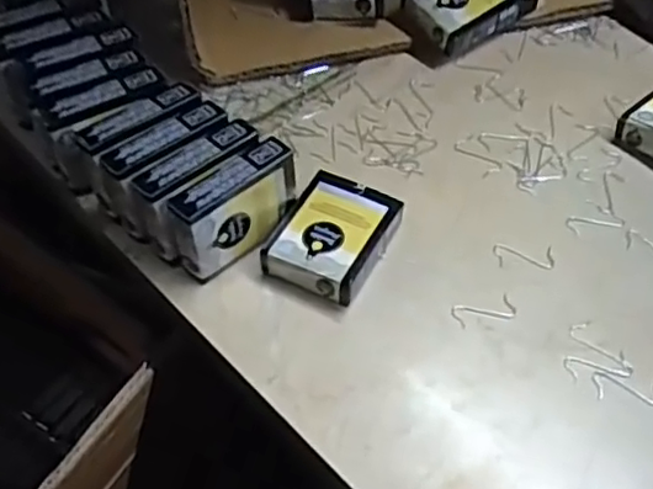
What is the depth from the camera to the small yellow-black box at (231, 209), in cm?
41.1
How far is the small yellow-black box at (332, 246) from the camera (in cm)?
42.7
